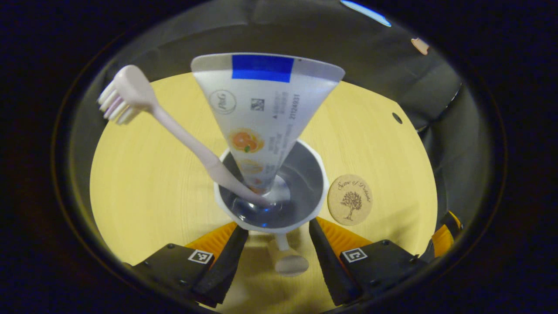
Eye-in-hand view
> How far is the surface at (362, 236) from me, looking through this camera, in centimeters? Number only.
18.1
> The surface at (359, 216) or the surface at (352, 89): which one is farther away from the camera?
surface at (352, 89)
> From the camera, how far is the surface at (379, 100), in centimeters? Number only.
38.0
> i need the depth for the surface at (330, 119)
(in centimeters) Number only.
27.6
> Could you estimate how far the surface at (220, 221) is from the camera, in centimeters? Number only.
16.4
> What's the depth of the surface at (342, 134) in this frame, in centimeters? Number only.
26.5
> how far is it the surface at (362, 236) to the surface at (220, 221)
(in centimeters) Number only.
23.8
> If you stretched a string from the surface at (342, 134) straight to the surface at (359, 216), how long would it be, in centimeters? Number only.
18.8
